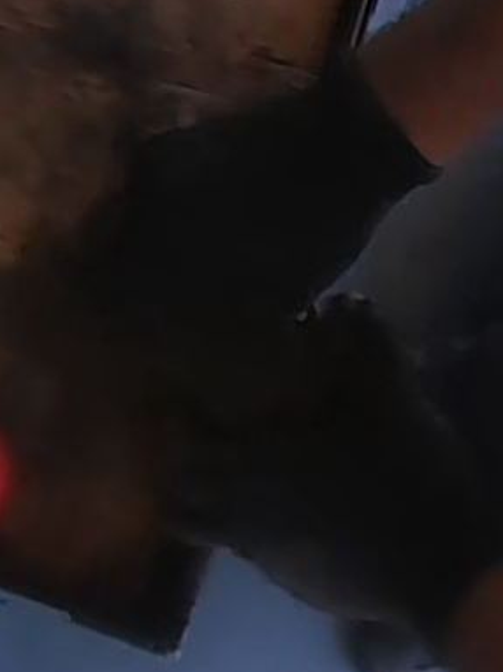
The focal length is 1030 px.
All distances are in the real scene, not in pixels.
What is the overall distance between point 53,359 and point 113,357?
0.099 ft

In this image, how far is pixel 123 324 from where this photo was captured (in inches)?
20.54

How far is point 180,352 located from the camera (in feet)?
1.71

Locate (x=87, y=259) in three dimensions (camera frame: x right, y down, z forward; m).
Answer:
(-0.085, -0.039, 0.525)

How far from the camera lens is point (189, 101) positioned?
540mm

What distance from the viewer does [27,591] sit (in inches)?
18.43

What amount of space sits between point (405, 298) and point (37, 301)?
2.178 ft

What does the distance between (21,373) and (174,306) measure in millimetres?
84

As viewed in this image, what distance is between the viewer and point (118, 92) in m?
0.54

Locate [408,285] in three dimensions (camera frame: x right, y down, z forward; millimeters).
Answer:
(171, -56, 1128)

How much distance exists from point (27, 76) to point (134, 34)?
64mm

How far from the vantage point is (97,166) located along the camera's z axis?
0.53 m

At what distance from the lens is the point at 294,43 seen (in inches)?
21.57

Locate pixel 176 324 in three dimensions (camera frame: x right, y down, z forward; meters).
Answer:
(-0.038, -0.006, 0.521)

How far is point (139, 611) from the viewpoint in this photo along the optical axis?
465 millimetres

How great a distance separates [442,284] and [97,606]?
737 millimetres

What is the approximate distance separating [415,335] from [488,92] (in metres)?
0.74

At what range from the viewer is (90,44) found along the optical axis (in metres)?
0.55
